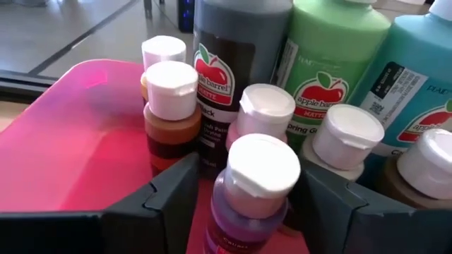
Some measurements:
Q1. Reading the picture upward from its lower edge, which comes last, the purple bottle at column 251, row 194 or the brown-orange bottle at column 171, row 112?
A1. The brown-orange bottle.

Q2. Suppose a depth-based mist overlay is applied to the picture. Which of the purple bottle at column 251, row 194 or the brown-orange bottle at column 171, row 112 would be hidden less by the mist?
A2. The purple bottle.

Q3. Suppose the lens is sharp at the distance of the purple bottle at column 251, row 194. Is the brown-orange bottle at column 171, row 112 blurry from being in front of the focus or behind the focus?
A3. Behind the focus.

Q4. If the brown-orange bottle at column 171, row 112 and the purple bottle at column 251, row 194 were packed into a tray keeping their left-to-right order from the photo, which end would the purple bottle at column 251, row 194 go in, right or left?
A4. Right.

